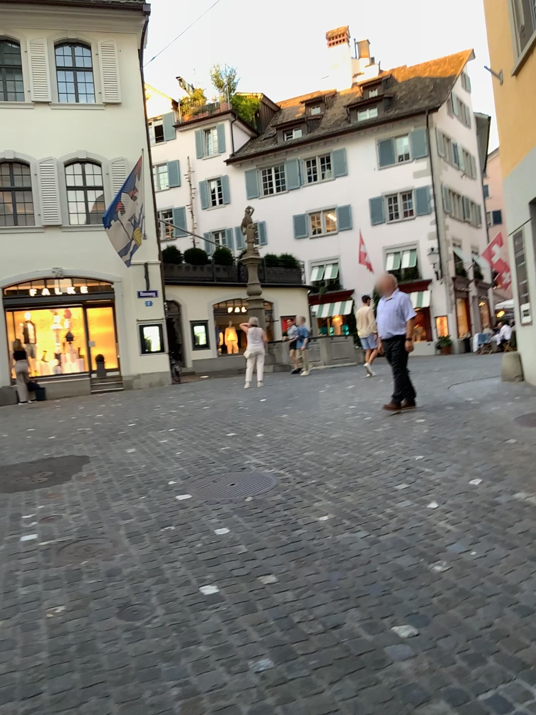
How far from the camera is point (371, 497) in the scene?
13.6 feet

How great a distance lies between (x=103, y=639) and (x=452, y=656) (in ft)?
4.70

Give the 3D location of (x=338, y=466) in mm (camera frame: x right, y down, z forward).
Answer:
(591, 972, 4961)

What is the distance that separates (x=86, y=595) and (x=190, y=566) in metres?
0.54

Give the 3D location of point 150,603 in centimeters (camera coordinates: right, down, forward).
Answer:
(-55, 120, 282)

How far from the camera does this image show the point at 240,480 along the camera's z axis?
4789mm

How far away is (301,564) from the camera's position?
3.16m

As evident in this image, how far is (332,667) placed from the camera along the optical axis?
7.50 feet

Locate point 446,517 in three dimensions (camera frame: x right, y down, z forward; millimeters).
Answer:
(1114, 1033, 3688)

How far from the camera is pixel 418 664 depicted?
2271mm

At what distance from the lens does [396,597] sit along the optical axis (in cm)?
276

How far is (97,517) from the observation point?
13.5ft

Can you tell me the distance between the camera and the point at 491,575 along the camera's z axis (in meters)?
2.92

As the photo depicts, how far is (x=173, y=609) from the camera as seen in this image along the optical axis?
9.05ft
